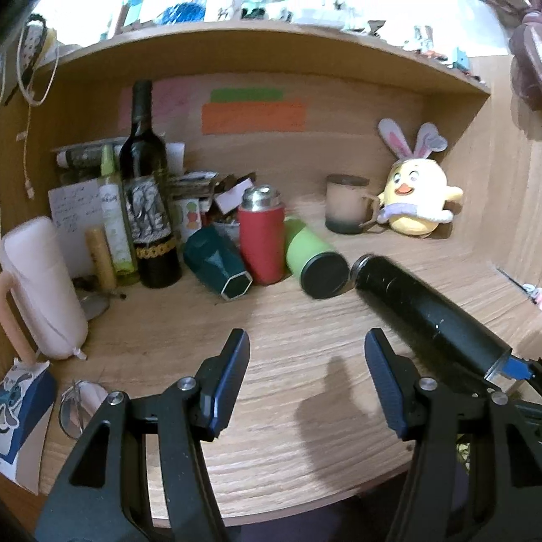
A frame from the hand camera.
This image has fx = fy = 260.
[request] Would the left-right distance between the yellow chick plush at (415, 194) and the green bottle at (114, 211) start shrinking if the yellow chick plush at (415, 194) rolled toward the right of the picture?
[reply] no
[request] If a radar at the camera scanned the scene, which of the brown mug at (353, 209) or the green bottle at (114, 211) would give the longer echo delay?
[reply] the brown mug
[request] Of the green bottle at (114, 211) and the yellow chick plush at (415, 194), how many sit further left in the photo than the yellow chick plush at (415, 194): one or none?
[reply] one
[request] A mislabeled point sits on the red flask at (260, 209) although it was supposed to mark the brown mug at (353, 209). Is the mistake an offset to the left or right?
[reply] left
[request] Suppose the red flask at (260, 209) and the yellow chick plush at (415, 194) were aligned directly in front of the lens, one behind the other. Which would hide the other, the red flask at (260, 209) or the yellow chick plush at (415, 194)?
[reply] the red flask
